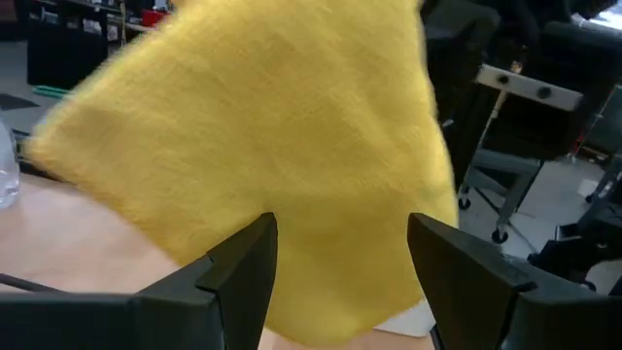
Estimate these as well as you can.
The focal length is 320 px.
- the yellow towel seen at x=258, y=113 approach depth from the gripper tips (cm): 1.2
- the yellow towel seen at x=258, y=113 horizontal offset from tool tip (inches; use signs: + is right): -1.1
